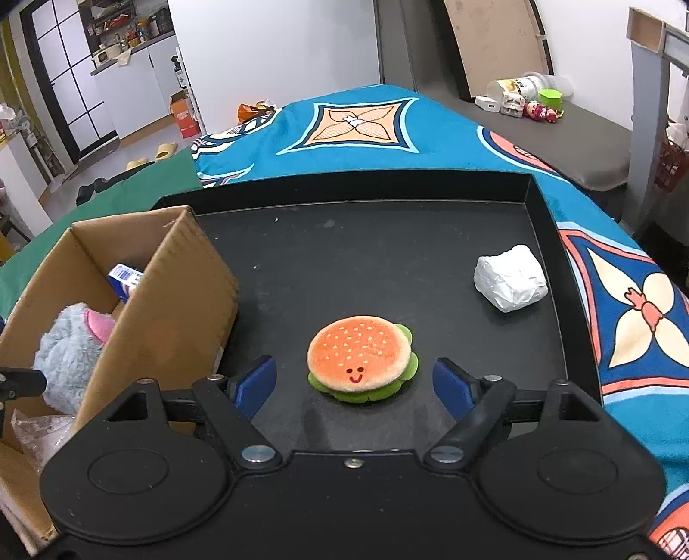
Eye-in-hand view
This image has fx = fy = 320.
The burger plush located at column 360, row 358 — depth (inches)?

About 6.7 inches.

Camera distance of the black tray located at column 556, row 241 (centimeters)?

The depth is 20.8 centimeters.

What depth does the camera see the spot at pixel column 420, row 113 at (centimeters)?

Maybe 43.3 centimeters.

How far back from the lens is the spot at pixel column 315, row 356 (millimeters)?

Close to 179 millimeters.

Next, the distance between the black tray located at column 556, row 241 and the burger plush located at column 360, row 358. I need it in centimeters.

It's about 17.0 centimeters.

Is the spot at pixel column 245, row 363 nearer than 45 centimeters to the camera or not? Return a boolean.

true

